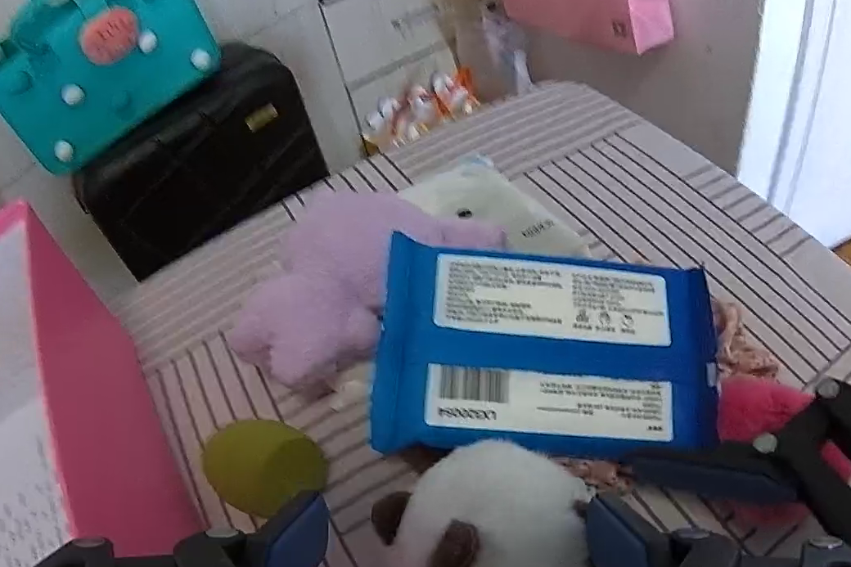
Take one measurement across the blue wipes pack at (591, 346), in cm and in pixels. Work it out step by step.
Actual size: about 12.6 cm
Opposite edges: (378, 343), (715, 348)
Size in pixels = sqrt((715 - 378)^2 + (348 - 343)^2) = 337 px
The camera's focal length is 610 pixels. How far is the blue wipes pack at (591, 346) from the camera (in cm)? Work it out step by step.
Distance from the camera = focal length * actual size / size in pixels = 610 * 12.6 / 337 = 22.8 cm
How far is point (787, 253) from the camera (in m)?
0.283
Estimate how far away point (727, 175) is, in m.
0.322
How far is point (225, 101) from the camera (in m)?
0.739
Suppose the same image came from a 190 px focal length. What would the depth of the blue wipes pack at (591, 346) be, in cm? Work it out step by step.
Distance from the camera = focal length * actual size / size in pixels = 190 * 12.6 / 337 = 7.1 cm
